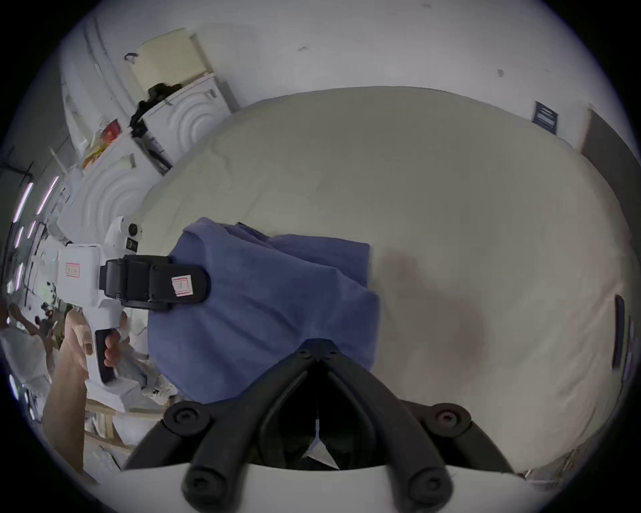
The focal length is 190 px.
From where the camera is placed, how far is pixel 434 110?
0.363m

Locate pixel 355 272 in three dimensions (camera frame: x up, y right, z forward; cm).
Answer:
(-1.5, 3.4, 18.8)

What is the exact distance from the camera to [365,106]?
43.0cm

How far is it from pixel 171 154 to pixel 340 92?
889mm

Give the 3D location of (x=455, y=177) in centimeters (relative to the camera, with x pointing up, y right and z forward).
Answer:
(11.8, 20.1, 22.1)

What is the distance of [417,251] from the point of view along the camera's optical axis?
18.7 cm

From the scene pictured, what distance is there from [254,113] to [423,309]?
98.9 cm

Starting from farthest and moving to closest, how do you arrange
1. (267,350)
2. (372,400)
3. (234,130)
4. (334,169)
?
(234,130), (334,169), (267,350), (372,400)

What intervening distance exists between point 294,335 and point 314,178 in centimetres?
22.9

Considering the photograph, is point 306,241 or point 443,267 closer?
point 443,267

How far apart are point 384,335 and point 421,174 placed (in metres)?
0.228

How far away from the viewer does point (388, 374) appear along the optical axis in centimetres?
13.9

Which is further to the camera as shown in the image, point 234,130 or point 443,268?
point 234,130

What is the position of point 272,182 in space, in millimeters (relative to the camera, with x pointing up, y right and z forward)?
(129, -83, 308)

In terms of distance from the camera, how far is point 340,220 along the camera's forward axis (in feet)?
0.756

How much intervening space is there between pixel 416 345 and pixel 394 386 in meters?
0.041

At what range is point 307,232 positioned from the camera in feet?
0.768

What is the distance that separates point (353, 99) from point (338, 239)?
598mm

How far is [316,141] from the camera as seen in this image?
1.148ft

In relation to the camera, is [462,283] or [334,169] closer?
[462,283]

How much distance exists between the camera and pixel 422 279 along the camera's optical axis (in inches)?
6.76

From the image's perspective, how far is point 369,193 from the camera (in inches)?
9.48

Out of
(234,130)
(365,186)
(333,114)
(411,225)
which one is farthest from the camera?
(234,130)
